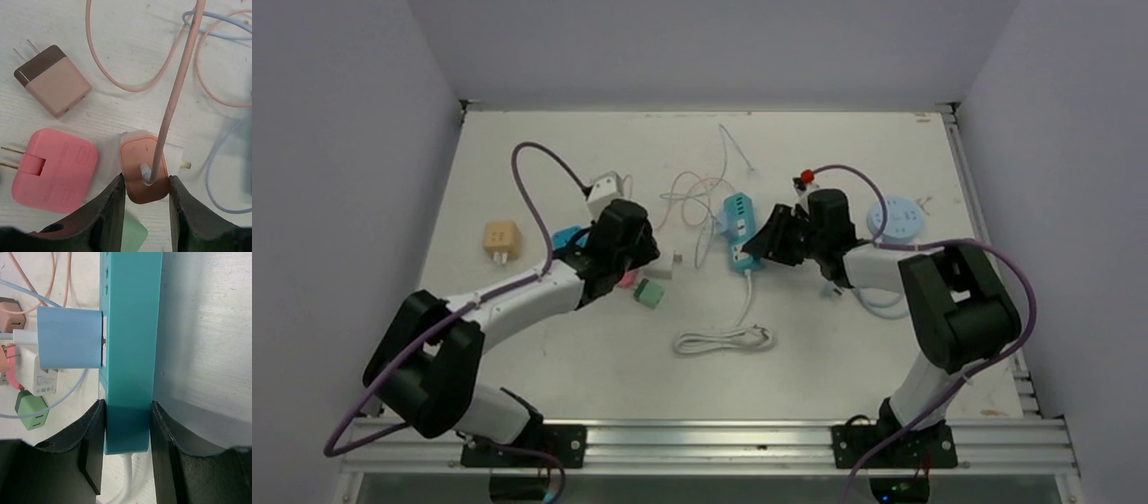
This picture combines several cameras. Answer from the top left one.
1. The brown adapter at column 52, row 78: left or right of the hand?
left
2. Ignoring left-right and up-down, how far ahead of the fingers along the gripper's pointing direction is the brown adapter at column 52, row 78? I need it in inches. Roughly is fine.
~3 inches
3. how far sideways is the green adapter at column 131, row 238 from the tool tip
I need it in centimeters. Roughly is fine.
left by 2 centimeters
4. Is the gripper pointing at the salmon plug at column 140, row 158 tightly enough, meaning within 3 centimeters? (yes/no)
yes
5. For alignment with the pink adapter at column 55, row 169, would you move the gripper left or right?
left
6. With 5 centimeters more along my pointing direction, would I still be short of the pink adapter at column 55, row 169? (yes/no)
no
